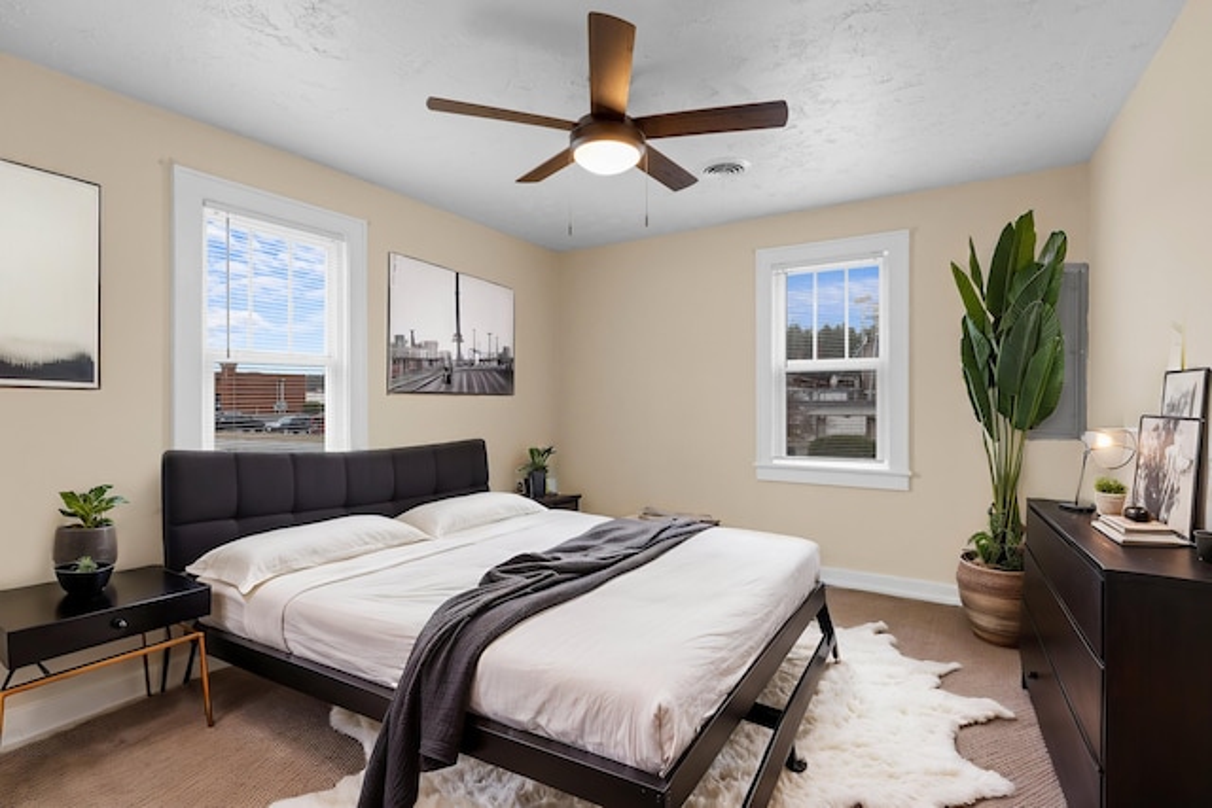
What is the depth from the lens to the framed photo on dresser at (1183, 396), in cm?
211.7
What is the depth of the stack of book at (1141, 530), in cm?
195.1
